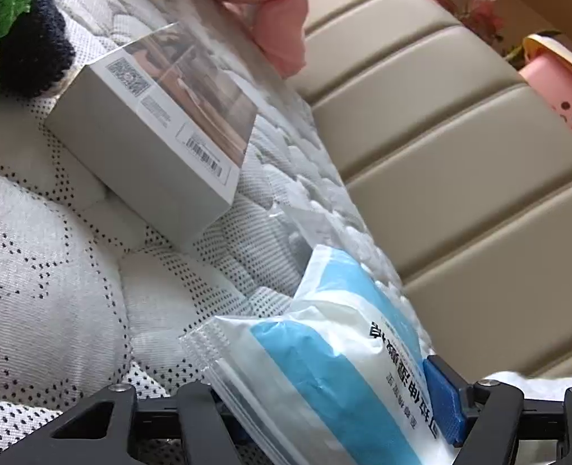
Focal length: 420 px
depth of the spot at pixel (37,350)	9cm.
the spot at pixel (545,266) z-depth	43cm.
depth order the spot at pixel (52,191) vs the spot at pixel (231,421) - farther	The spot at pixel (52,191).
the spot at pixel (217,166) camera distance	17cm.
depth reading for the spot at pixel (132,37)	25cm.
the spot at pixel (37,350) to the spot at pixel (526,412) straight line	12cm.
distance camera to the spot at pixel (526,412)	8cm.
